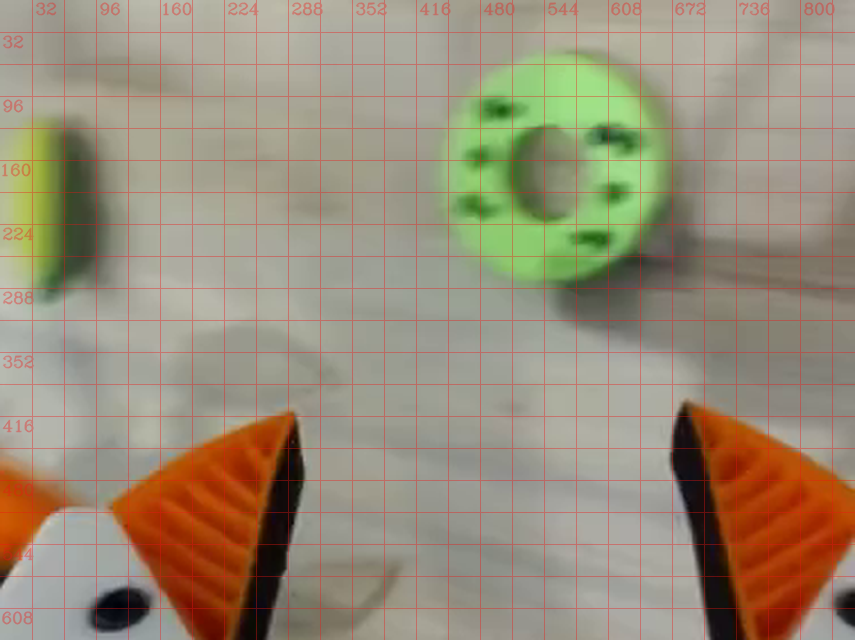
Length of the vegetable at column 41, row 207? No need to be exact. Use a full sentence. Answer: The longest visible dimension of the vegetable at column 41, row 207 is 9 centimeters.
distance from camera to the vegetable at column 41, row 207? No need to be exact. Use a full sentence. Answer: The vegetable at column 41, row 207 sits 42 centimeters from the camera.
